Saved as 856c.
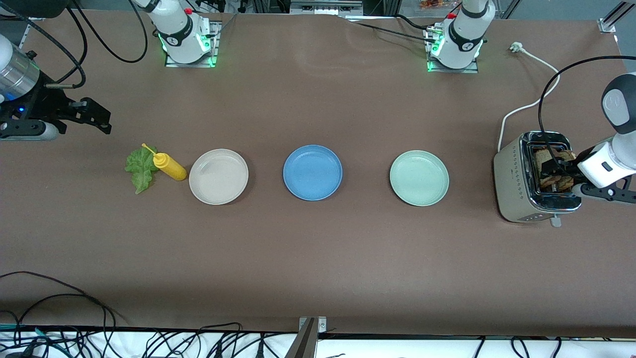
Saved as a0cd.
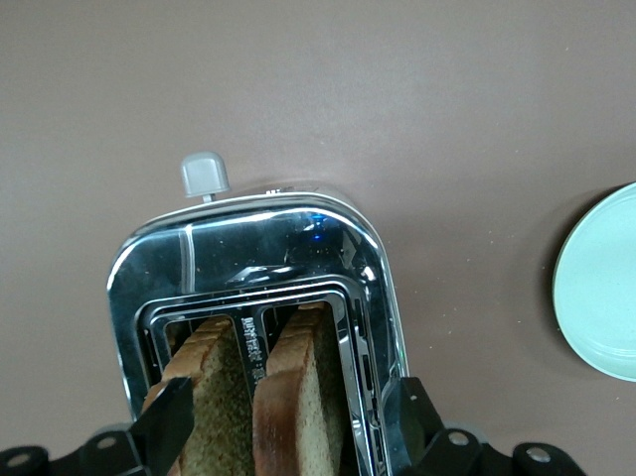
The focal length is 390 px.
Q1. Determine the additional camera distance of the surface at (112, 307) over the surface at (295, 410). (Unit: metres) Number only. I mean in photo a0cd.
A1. 0.032

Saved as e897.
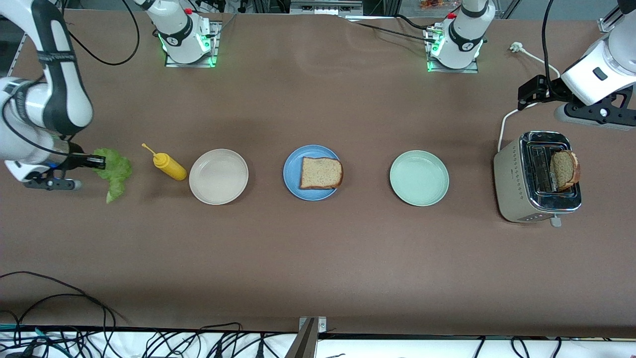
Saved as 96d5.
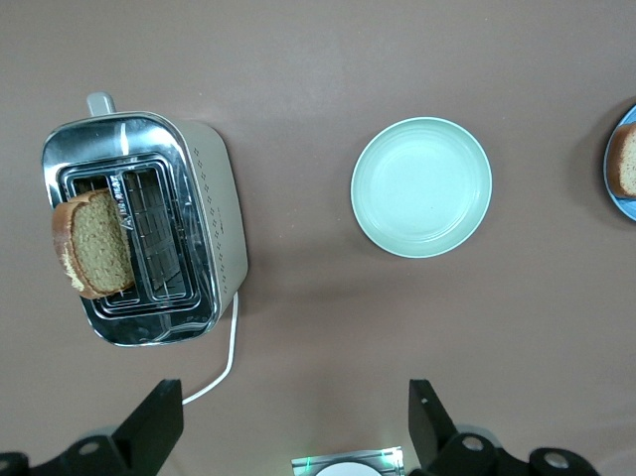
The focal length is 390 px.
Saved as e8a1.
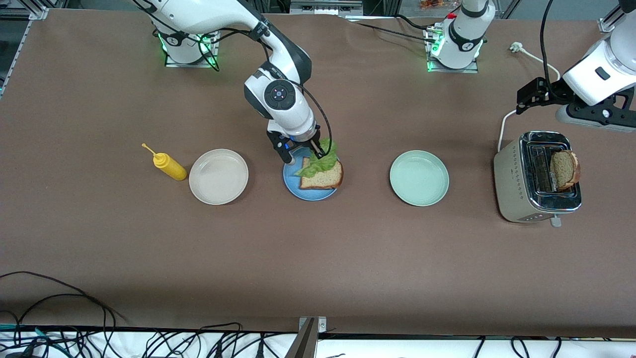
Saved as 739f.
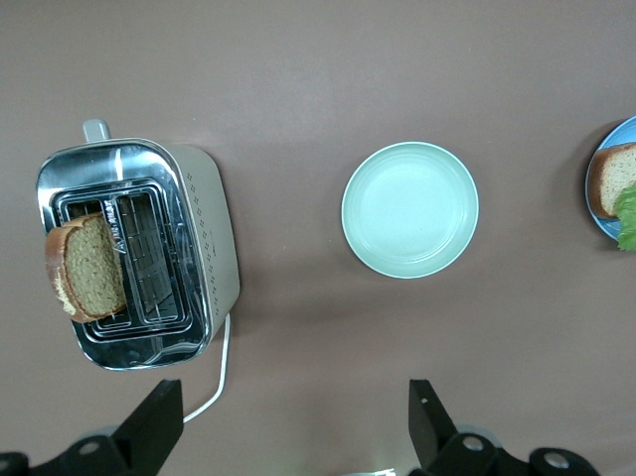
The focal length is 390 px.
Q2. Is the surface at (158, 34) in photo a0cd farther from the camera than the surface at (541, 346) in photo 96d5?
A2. Nope

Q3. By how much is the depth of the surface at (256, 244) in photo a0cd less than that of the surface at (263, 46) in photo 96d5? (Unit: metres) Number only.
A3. 0.330

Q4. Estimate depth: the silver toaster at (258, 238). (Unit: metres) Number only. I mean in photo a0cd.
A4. 0.190

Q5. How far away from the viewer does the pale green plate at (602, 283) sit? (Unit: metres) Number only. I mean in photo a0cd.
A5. 0.370

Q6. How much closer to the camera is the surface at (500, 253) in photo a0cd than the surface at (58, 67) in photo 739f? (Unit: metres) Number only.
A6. 0.162

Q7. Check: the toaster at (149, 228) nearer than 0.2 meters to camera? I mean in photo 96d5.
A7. Nope

